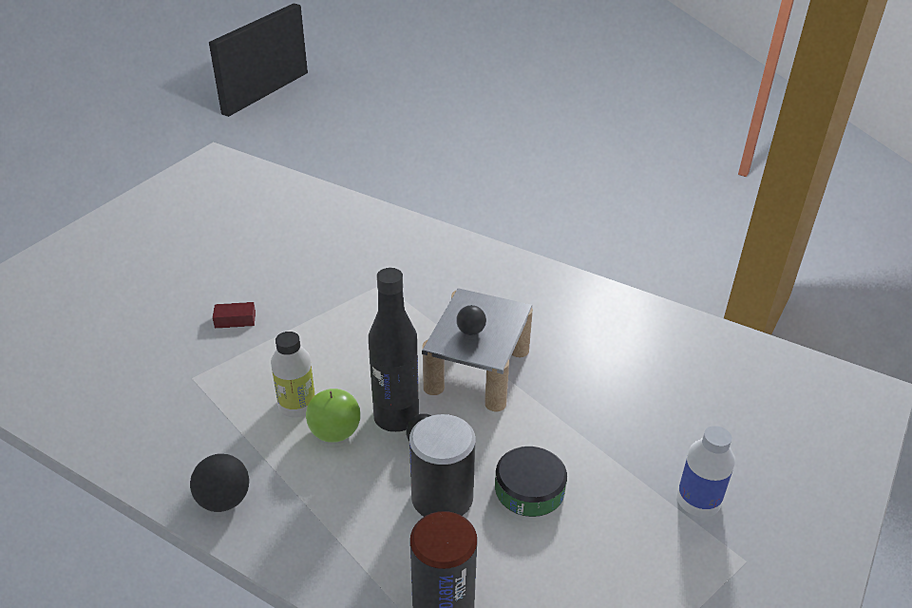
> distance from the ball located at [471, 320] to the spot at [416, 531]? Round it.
Around 13 in.
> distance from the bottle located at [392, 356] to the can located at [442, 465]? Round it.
Around 6 in.
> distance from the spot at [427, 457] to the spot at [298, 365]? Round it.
Around 9 in.
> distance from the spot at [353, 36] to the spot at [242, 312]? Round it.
Around 124 in.
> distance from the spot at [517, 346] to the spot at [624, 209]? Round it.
Around 73 in.
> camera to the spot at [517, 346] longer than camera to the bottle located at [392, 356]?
yes
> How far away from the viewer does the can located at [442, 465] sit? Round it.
Around 36 in.
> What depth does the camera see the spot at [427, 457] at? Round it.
I'd estimate 36 in.
